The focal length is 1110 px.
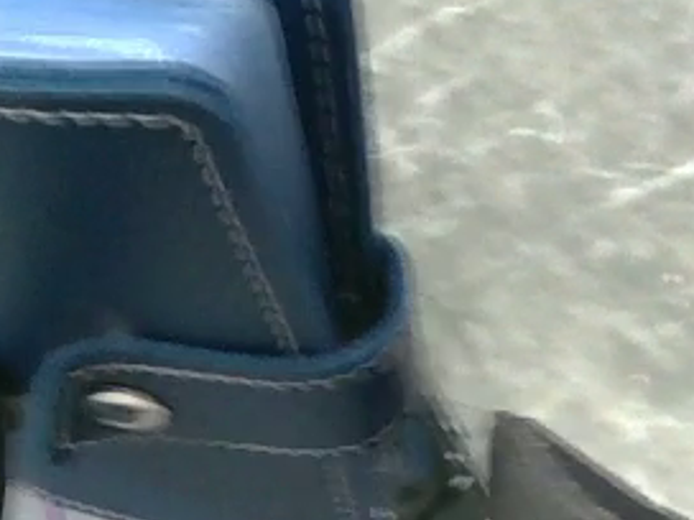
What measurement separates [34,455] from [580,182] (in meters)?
0.406

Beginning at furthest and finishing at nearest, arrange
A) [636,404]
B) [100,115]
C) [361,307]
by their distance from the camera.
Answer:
[636,404] > [361,307] > [100,115]

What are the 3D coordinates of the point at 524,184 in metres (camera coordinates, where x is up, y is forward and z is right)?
(0.035, 0.535, 0.084)

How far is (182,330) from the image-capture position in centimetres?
12.1

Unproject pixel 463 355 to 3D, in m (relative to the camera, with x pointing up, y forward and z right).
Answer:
(-0.046, 0.529, 0.055)

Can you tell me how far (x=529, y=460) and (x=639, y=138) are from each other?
409mm

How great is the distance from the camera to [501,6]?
571mm

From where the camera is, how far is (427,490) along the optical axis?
0.512m

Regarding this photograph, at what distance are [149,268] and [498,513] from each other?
0.054 meters

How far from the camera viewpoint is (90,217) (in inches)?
4.13

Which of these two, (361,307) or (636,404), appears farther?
(636,404)

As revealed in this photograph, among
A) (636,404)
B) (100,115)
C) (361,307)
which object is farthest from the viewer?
(636,404)

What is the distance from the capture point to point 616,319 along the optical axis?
487mm

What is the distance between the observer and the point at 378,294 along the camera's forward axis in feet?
0.404

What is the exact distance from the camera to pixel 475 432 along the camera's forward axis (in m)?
0.514

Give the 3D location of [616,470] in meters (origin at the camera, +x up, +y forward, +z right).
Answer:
(-0.089, 0.469, 0.113)

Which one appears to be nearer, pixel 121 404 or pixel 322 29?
pixel 322 29

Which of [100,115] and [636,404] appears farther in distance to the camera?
[636,404]

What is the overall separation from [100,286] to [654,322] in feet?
1.292

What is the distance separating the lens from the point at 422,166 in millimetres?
574

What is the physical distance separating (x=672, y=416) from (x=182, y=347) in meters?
0.375

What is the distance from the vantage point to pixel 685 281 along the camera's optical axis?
474mm

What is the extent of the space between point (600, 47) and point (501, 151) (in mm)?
67
